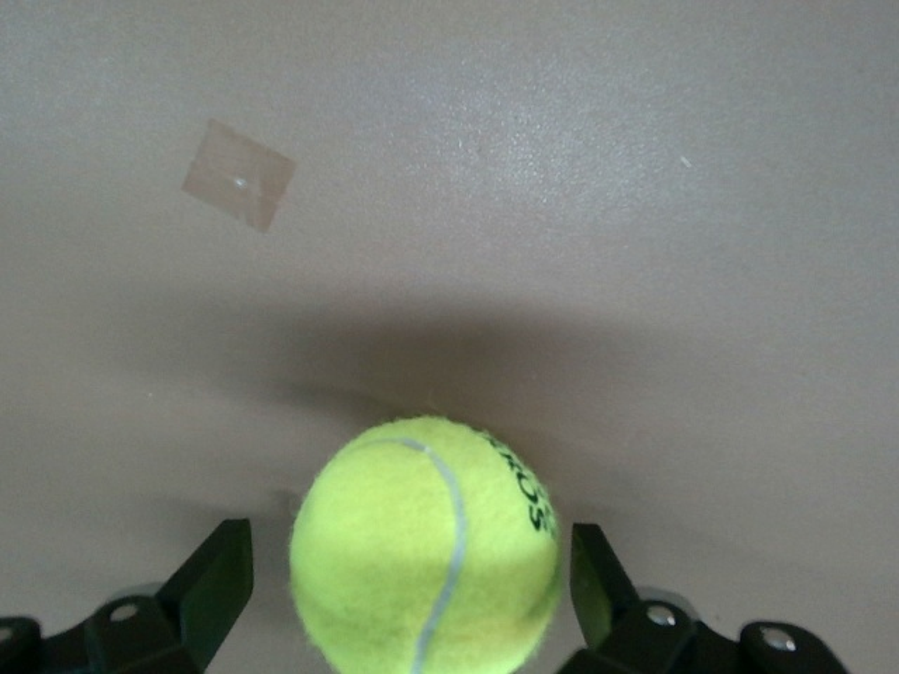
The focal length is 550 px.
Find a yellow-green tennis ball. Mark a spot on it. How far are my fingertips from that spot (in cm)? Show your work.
Where the fingertips would meet: pixel (417, 537), depth ~ 16.4 cm
Yellow-green tennis ball: pixel (426, 553), depth ~ 11.8 cm
Forward = object depth - fingertip depth = 11.8 - 16.4 = -4.6 cm
Right of the fingertips ~ 0.5 cm
Down from the fingertips ~ -1.3 cm
Distance = sqrt(forward**2 + right**2 + down**2) = sqrt((-4.6)**2 + 0.5**2 + (-1.3)**2) = 4.8 cm
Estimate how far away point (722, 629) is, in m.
0.167
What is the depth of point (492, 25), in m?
0.146
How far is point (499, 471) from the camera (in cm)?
13.2
